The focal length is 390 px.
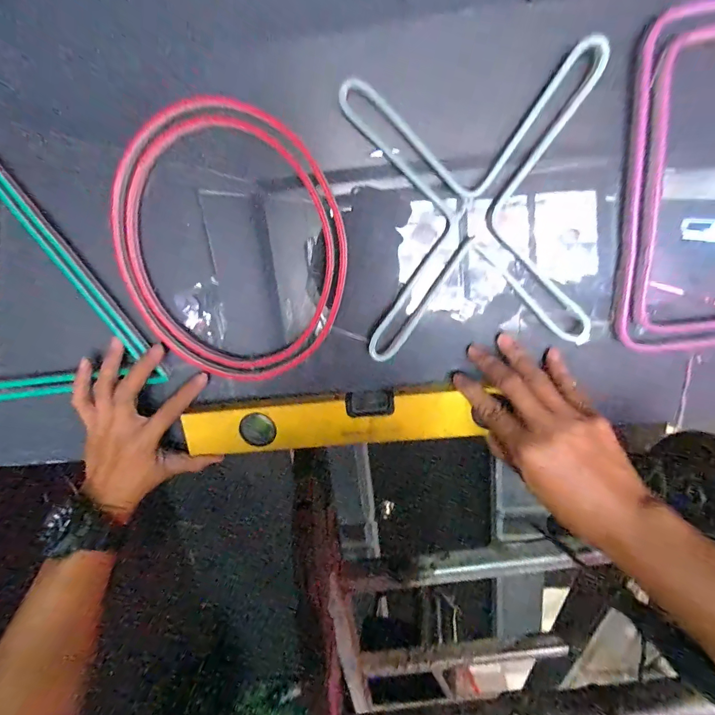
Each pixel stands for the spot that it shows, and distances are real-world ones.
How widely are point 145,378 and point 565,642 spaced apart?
68.4cm

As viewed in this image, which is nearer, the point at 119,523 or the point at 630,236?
the point at 630,236

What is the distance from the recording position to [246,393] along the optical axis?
0.401 meters

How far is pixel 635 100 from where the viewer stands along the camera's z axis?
1.012ft

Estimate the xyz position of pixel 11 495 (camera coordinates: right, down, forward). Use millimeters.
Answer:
(-547, 217, 609)

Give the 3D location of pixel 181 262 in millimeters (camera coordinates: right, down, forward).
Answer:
(-170, -92, 367)

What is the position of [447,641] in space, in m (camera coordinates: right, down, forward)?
(0.135, 0.429, 0.614)

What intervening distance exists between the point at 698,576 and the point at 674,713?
0.103 meters

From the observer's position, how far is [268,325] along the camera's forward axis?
0.394m

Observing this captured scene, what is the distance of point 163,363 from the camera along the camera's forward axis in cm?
38.6

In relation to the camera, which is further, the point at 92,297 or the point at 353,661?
the point at 353,661

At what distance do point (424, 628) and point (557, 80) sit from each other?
27.71 inches

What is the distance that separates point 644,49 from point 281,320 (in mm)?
362

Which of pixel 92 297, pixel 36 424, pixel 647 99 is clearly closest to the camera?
pixel 647 99

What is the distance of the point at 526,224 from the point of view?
0.344 m

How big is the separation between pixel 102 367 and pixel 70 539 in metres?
0.165

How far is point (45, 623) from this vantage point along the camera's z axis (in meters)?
0.340

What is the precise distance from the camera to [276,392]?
403 mm

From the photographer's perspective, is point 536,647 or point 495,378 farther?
point 536,647

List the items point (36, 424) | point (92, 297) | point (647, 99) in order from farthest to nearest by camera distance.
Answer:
point (36, 424) → point (92, 297) → point (647, 99)

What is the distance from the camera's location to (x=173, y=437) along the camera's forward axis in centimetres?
39.6

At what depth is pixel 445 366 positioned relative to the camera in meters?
0.394

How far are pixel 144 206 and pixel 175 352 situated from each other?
0.454 ft
